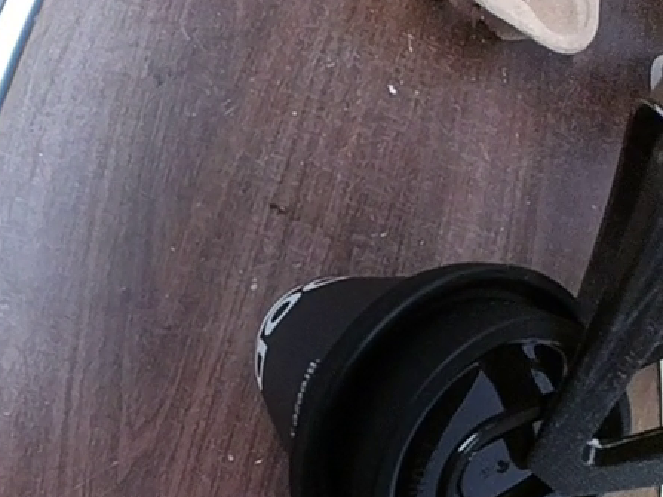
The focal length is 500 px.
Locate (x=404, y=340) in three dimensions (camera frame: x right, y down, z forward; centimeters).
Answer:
(1.4, 1.8, 9.8)

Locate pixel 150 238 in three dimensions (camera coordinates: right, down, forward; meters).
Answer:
(-0.069, -0.005, 0.184)

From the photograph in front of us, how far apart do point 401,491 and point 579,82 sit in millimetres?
264

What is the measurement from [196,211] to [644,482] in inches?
6.74

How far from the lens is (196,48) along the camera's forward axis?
0.615 ft

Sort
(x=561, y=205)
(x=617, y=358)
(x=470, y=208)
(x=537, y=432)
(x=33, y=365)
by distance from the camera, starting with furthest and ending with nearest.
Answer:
1. (x=561, y=205)
2. (x=470, y=208)
3. (x=33, y=365)
4. (x=537, y=432)
5. (x=617, y=358)

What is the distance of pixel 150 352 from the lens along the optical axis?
18.5 cm

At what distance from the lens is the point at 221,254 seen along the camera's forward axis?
0.195 metres

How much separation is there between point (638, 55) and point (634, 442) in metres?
0.306

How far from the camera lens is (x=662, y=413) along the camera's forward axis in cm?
31.0

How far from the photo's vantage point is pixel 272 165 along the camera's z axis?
0.201m

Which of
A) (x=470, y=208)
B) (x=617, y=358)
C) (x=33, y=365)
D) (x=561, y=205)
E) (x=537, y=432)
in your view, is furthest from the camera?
(x=561, y=205)

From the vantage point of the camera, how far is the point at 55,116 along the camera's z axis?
0.169 metres

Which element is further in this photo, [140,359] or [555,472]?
[140,359]

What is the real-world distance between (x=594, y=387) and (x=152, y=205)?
0.529 ft

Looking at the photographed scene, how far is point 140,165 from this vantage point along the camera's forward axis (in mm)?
182

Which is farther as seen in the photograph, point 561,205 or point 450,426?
point 561,205

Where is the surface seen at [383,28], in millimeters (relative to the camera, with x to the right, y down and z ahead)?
(25, -101, 217)

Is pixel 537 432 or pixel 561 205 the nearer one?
pixel 537 432

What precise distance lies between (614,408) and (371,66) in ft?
0.560

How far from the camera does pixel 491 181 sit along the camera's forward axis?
9.46 inches

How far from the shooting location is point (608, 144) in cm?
27.4

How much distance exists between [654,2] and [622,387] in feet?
1.198
